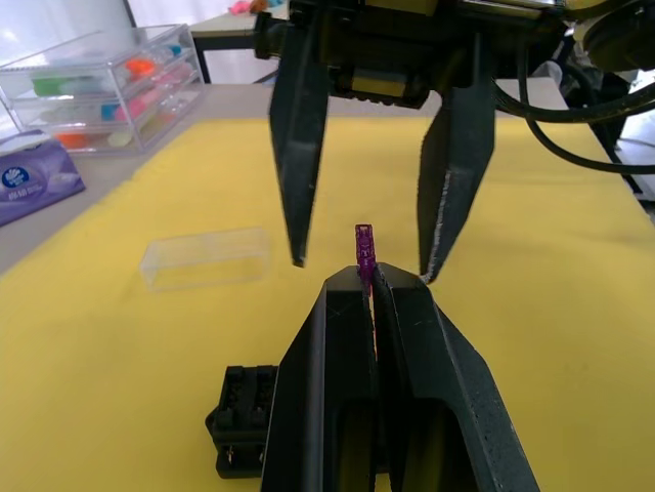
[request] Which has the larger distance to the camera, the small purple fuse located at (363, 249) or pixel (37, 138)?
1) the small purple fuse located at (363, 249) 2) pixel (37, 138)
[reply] 2)
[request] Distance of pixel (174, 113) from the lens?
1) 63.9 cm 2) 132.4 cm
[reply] 1)
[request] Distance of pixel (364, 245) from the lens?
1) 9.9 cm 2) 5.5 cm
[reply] 1)
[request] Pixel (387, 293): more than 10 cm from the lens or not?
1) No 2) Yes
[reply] 1)
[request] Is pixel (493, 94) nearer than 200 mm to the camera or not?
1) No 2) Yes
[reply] 2)
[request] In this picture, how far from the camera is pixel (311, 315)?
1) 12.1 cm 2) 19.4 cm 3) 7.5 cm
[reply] 3)
